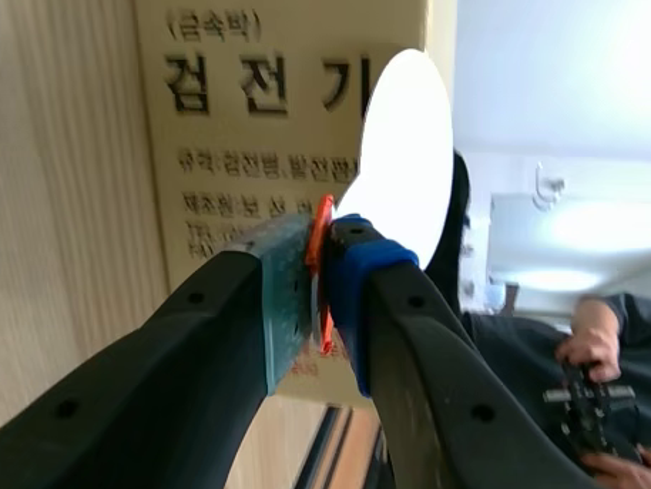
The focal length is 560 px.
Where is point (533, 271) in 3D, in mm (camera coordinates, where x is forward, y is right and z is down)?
(2937, 1124, 147)

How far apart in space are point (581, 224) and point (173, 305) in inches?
118.25

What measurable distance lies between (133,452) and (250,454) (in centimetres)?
29.8

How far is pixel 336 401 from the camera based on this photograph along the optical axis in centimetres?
22.9

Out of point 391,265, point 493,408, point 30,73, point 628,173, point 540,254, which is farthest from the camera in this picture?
point 540,254

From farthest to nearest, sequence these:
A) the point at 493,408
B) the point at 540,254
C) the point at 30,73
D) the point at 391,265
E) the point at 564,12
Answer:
the point at 540,254 > the point at 564,12 > the point at 30,73 > the point at 391,265 > the point at 493,408

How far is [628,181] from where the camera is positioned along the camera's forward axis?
103.23 inches

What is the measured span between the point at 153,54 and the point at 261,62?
0.041 metres

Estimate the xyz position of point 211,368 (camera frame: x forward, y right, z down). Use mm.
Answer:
(84, -16, 18)

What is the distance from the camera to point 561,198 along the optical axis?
276.4 centimetres

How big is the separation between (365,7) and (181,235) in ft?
0.369

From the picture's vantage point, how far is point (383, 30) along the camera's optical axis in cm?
17.1

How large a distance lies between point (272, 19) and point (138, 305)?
119mm

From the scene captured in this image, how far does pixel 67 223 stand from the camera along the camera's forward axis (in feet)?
0.598

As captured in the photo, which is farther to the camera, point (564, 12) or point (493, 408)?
point (564, 12)

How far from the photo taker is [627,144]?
2503 millimetres

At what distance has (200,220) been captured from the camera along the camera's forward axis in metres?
0.220

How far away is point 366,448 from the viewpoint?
742 mm

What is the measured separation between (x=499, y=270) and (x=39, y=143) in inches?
118.16

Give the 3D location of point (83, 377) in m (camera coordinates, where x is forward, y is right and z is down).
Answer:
(0.072, -0.030, 0.016)

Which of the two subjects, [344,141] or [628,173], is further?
[628,173]

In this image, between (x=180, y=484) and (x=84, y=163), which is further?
(x=84, y=163)

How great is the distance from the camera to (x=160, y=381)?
73mm
